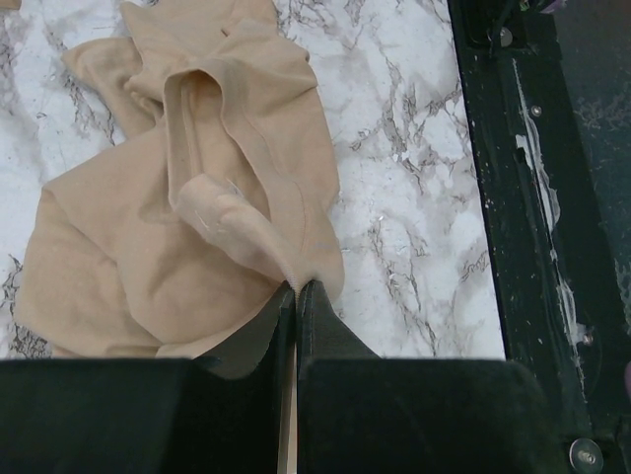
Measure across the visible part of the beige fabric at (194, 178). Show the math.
Real size: about 21.7 cm
Edges: (57, 178), (336, 178)
Size in the image = 336 - 57 = 279 px
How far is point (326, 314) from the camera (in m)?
0.106
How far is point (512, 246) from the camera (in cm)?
37.5
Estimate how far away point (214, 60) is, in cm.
27.9
